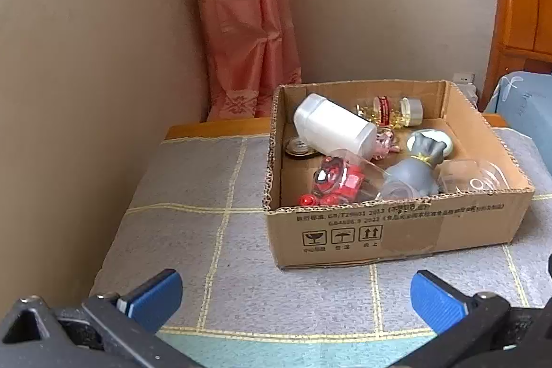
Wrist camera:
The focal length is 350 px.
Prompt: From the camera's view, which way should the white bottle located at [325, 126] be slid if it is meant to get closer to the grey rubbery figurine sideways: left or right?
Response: right

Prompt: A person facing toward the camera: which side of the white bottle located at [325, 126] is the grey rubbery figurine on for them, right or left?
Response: left

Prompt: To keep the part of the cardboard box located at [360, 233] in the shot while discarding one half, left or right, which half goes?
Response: left

